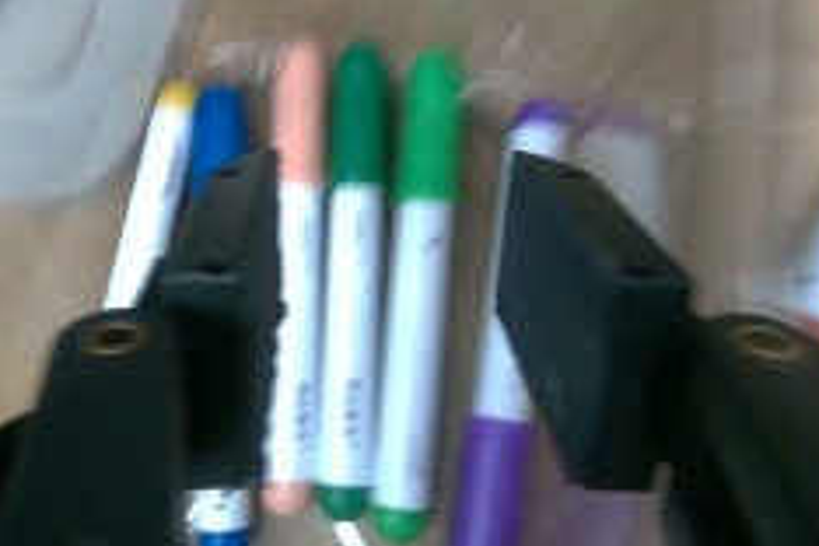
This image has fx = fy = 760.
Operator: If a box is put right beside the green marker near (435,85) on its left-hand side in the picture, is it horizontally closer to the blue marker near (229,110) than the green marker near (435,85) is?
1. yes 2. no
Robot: 1
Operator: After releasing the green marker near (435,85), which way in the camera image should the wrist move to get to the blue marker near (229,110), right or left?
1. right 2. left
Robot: 2
